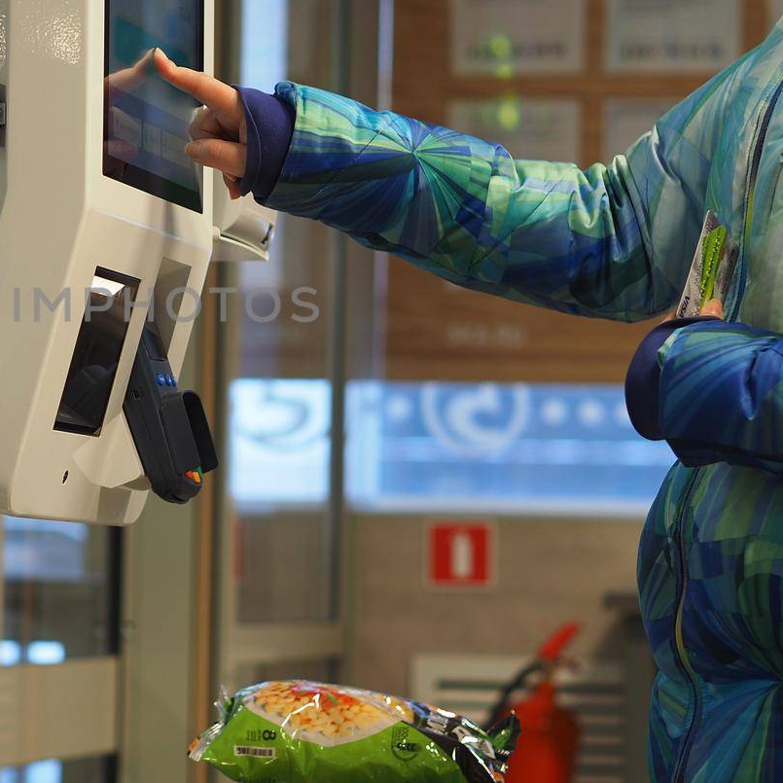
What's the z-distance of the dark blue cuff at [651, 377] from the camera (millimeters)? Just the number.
2426
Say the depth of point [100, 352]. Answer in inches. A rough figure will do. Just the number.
103
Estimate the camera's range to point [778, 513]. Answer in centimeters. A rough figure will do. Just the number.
244
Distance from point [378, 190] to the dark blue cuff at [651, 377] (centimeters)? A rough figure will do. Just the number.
42
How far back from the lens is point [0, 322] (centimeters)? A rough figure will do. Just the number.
255
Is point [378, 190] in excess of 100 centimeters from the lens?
yes
